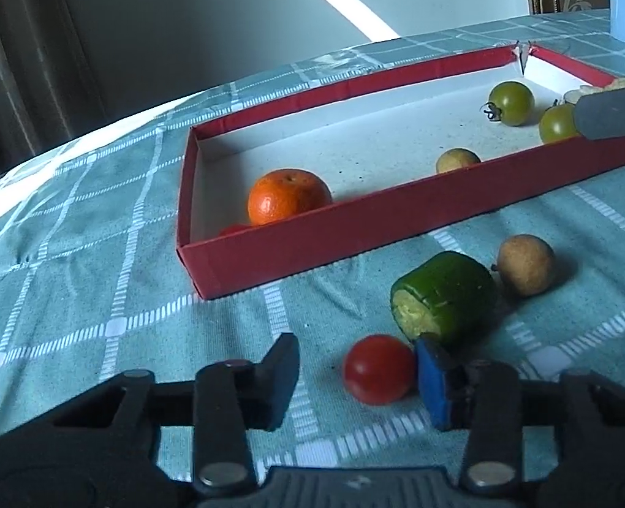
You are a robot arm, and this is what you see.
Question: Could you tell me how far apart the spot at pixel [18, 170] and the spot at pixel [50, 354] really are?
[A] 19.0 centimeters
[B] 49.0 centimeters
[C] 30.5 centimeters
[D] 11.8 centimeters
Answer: B

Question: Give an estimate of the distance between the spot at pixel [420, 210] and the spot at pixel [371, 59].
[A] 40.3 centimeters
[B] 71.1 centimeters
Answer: A

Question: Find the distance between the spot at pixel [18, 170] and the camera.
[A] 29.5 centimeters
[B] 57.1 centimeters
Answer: B

